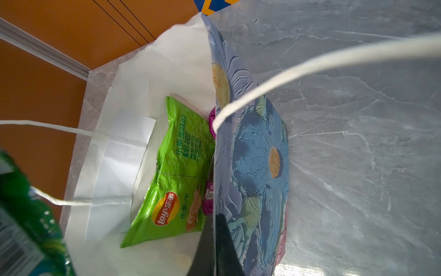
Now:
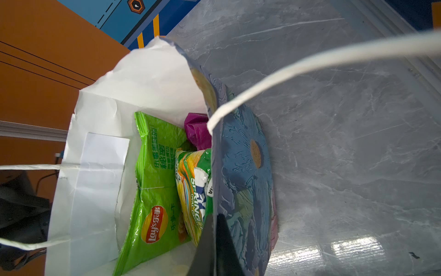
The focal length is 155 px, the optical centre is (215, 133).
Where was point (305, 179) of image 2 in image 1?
[398, 229]
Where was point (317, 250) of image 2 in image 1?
out of view
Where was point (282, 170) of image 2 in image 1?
[367, 207]
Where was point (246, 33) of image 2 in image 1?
[357, 31]
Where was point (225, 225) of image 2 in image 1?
on the gripper
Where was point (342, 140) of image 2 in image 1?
out of view
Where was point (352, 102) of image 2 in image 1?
out of view
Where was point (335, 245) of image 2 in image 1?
out of view
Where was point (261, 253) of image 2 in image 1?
moved
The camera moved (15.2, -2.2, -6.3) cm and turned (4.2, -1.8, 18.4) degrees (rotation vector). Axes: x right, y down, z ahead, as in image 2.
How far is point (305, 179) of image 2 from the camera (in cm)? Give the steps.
In image 1: (398, 229)
Lens distortion: small, but non-square pixels can throw off triangulation
Depth by eye ≈ 28.1 cm
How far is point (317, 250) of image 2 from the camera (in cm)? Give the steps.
In image 1: out of view, so can't triangulate
Depth by eye ≈ 25.8 cm
